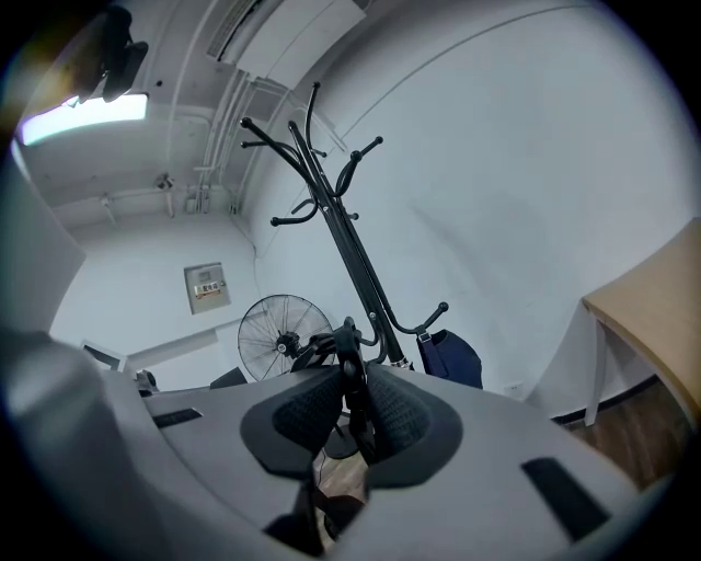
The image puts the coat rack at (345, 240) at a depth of 35.7 cm.
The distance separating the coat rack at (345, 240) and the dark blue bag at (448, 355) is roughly 32.1 cm.
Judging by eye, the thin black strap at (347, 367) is 10.2 cm from the camera.
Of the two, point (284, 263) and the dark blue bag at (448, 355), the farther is point (284, 263).
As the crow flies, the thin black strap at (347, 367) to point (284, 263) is 183.2 cm.
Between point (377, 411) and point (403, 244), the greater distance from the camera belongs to point (403, 244).
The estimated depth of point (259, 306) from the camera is 135.7 cm.
